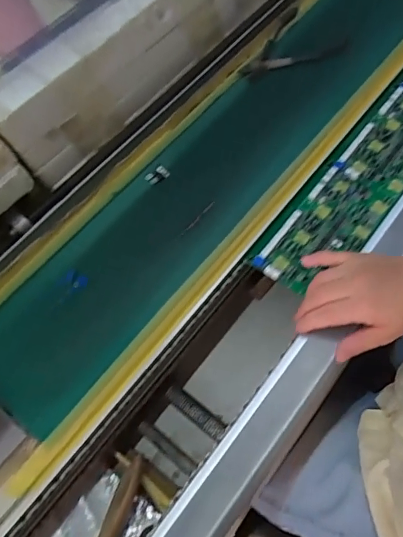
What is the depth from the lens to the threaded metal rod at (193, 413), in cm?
48.7
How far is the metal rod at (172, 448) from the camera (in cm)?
47.7
